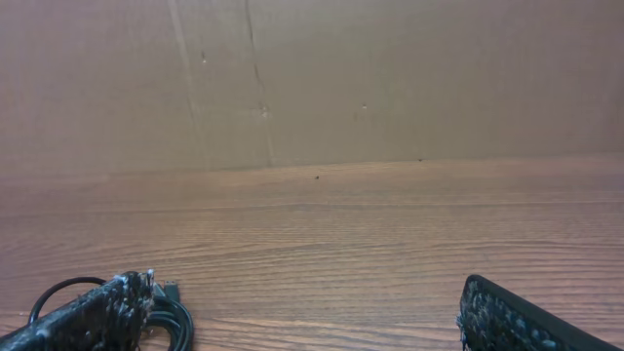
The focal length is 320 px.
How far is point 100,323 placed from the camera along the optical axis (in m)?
0.07

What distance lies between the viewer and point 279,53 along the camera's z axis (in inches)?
22.25

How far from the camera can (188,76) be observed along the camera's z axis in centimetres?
60.5

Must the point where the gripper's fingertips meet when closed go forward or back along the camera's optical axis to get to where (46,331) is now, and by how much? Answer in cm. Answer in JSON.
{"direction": "back", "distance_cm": 3.6}

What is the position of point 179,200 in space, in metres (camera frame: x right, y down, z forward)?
(-0.231, 0.047, 0.564)

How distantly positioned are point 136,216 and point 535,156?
707 mm

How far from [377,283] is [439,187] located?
234 mm

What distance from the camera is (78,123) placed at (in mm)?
678

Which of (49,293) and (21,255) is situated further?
(21,255)

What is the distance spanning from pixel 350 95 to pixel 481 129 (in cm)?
24.5

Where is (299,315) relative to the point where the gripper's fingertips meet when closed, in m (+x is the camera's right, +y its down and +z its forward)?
(-0.009, 0.105, 0.216)

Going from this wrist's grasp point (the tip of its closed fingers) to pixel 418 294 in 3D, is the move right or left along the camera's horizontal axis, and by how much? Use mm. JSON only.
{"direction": "right", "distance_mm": 110}

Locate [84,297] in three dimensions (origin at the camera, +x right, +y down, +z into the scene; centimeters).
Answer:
(-5.2, 2.8, 7.2)

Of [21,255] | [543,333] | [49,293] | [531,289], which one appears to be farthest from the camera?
[21,255]

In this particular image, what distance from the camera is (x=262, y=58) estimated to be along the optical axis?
57.2 centimetres

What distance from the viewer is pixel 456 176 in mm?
532

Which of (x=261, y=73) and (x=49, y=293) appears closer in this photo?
(x=49, y=293)

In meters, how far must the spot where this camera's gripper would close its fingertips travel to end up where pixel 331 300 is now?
0.25

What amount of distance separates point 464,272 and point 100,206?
60.2 centimetres

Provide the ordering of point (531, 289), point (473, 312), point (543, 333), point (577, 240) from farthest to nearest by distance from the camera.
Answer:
1. point (577, 240)
2. point (531, 289)
3. point (473, 312)
4. point (543, 333)

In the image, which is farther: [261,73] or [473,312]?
[261,73]

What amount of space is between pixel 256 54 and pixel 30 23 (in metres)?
0.45

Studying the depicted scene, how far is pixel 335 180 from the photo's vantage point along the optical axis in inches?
22.28

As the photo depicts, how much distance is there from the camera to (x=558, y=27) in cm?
49.2

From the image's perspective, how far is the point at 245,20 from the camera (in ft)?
1.81

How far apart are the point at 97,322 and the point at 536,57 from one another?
25.57 inches

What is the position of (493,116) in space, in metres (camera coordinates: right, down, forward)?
(0.328, -0.102, 0.560)
